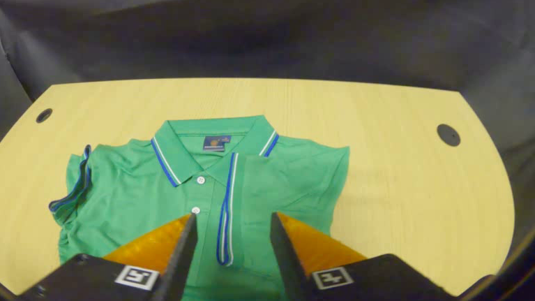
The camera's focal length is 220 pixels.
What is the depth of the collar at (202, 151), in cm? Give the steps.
Actual size ≈ 14.6 cm
Edge pixels: (156, 154), (272, 147)
Apparent size = √((272 - 156)² + (154 - 147)²) = 116 px
Distance from the camera = focal length · actual size / apparent size = 220 · 14.6 / 116 = 27.7 cm
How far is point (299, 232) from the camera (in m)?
0.110
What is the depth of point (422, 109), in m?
0.290
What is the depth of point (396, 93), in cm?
33.1
